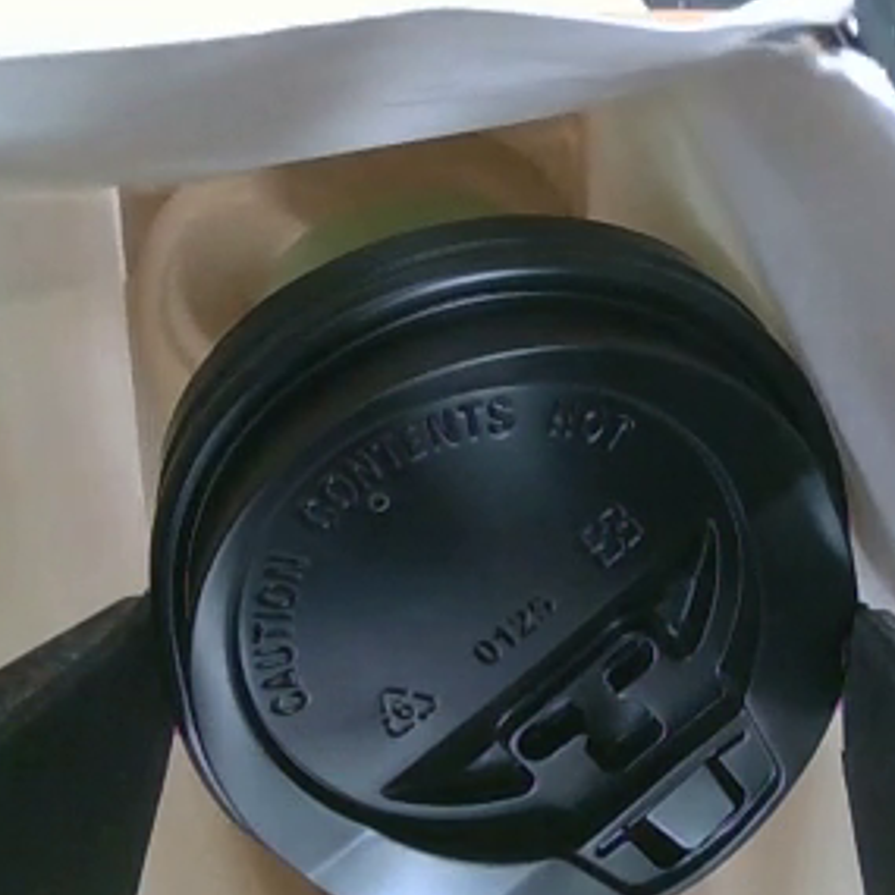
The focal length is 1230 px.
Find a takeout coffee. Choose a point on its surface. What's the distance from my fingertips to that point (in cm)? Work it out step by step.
Where the fingertips would meet: pixel (505, 633), depth ≈ 14.8 cm
Takeout coffee: pixel (507, 579), depth ≈ 14.2 cm
Ahead = object depth - fingertip depth = 14.2 - 14.8 = -0.6 cm
Right of the fingertips ≈ 0.1 cm
Down from the fingertips ≈ -0.7 cm
Straight-line distance = √(ahead² + right² + down²) = √((-0.6)² + 0.1² + (-0.7)²) = 0.9 cm
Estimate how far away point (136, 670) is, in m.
0.131
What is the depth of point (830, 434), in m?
0.149
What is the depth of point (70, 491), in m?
0.323
